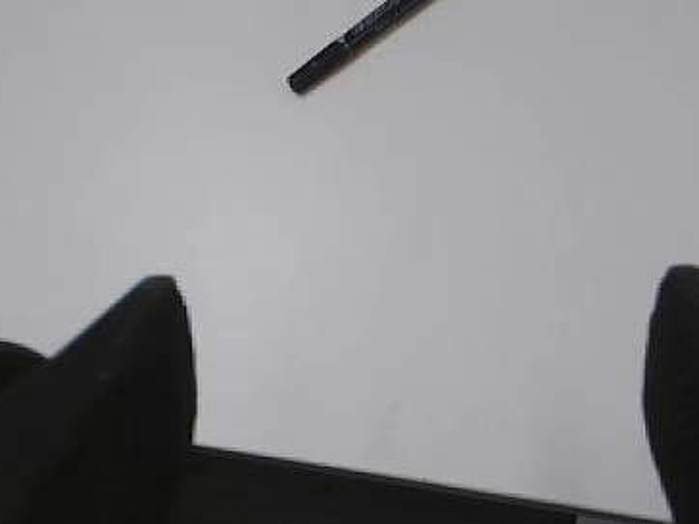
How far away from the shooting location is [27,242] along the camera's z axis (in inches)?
14.33

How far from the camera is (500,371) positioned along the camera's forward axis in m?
0.332

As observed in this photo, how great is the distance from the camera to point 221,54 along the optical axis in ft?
1.273

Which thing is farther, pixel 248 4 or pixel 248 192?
pixel 248 4

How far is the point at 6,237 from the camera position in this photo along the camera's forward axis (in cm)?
36.5

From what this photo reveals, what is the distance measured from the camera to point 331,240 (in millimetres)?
354

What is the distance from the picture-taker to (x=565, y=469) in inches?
12.53

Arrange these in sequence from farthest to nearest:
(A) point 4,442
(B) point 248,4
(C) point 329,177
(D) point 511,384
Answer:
(B) point 248,4, (C) point 329,177, (D) point 511,384, (A) point 4,442

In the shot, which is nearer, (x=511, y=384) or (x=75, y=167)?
(x=511, y=384)

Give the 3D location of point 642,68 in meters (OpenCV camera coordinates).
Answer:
(0.119, -0.078, 0.370)

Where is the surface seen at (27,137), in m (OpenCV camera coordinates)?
(-0.125, -0.050, 0.380)

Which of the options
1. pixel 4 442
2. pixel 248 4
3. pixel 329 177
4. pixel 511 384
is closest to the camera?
pixel 4 442

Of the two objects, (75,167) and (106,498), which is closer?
(106,498)

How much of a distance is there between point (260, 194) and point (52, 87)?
0.099m

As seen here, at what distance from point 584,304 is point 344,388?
0.296 feet

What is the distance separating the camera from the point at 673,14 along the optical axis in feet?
1.241

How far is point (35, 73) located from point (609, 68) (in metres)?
0.234

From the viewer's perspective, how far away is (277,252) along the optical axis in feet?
1.162

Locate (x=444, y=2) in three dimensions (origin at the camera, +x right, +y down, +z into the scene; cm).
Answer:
(4.0, -11.0, 38.9)

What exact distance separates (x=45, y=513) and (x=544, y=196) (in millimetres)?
291

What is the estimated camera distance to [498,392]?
329 mm

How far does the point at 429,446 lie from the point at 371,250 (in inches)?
2.88

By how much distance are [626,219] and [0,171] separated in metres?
0.239
